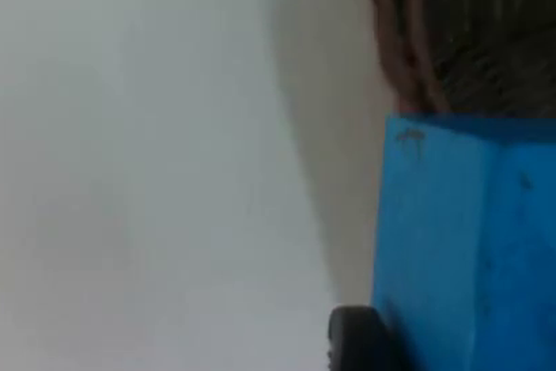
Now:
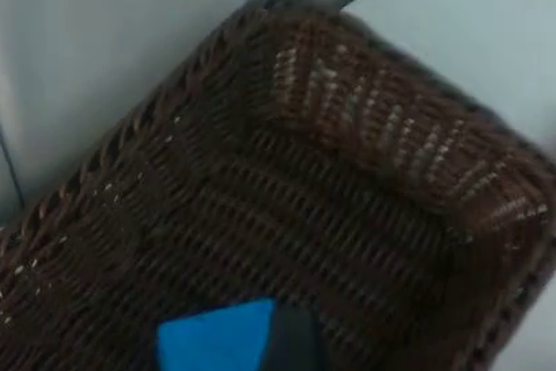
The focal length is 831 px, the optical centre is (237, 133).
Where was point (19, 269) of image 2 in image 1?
out of view
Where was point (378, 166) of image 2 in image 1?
out of view
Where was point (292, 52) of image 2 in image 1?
out of view
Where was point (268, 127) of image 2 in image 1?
out of view
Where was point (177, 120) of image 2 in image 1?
out of view
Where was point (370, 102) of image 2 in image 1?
out of view
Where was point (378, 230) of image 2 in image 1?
out of view
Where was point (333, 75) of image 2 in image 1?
out of view
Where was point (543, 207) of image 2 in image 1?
out of view
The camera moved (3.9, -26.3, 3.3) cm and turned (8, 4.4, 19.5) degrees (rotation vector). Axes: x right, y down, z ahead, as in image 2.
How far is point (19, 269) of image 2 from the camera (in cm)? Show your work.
In image 1: out of view, so can't triangulate
Depth ≈ 35.3 cm
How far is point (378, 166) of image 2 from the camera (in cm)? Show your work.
In image 1: out of view, so can't triangulate
Depth ≈ 43.7 cm
